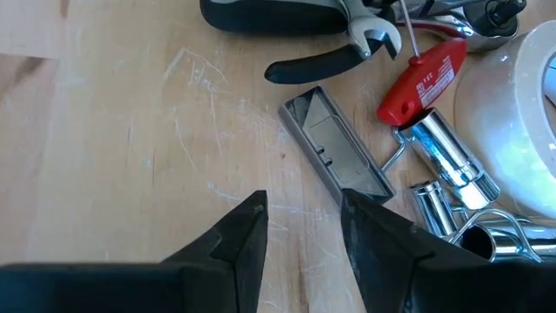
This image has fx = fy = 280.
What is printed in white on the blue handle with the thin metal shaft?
The handle with the white printing is red, not blue.
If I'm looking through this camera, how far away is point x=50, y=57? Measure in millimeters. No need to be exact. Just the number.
119
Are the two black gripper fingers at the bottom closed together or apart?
Apart, with a gap between them
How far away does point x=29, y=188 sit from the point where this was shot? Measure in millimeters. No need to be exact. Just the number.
106
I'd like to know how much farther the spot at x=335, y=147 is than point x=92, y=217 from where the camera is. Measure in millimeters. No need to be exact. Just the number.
25
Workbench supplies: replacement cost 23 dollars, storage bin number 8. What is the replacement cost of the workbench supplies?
The replacement cost is 23 dollars.
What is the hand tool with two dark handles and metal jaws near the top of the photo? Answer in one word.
Pliers
